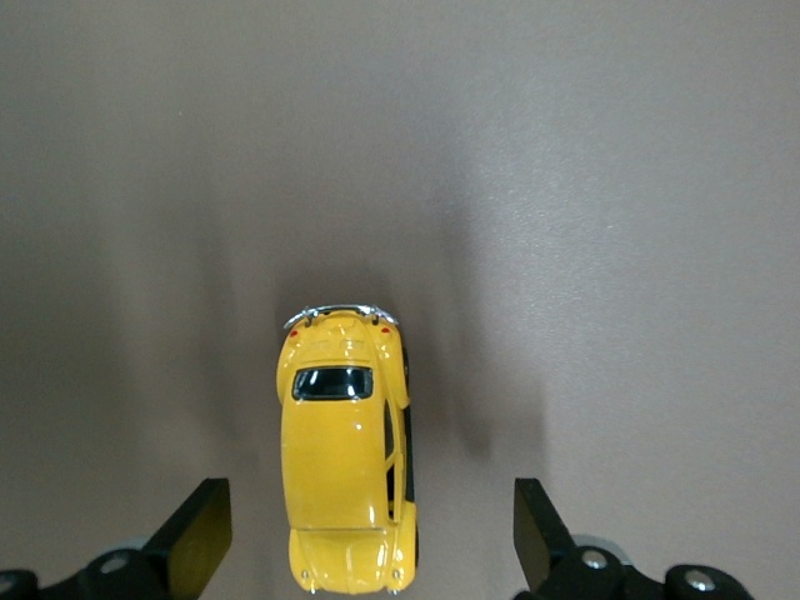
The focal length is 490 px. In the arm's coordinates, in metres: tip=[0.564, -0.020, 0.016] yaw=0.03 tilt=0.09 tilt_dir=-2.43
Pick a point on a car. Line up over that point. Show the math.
Car: at (343, 450)
Where the gripper would land: (373, 488)
Error right in the image ~ -0.009 m
Error up in the image ~ 0.016 m
Image right, in the arm's axes = (cos(yaw), sin(yaw)) = (cos(0.03), sin(0.03)) = (1.000, 0.030)
Image up, in the arm's axes = (-sin(yaw), cos(yaw)) = (-0.030, 1.000)
Move = error right * image right + error up * image up = -0.009 * (1.000, 0.030) + 0.016 * (-0.030, 1.000) = (-0.009, 0.016) m
Goal = tip + move = (0.564, -0.020) + (-0.009, 0.016) = (0.555, -0.004) m
Distance to move = sqrt((-0.009)**2 + 0.016**2) = 0.018 m
Lined up to begin with (within 0.02 m)? 0.018 < 0.02, so yes
